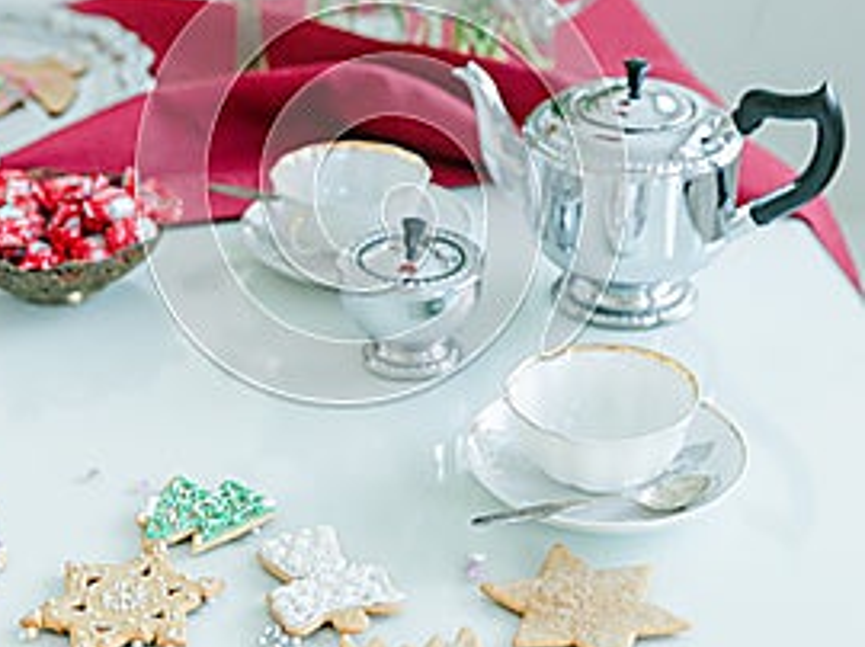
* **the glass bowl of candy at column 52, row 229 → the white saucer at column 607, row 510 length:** 0.5 metres
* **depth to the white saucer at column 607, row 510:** 1.9 metres
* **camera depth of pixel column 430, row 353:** 2.1 metres
